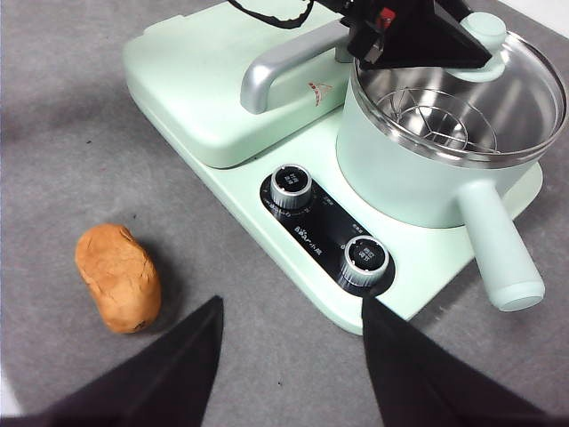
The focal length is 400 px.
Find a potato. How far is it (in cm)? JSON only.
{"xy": [118, 277], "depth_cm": 30.1}
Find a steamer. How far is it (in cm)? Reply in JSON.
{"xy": [400, 178], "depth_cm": 29.5}
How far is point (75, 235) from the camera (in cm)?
36.8
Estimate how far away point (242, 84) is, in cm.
33.4
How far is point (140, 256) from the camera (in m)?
0.31
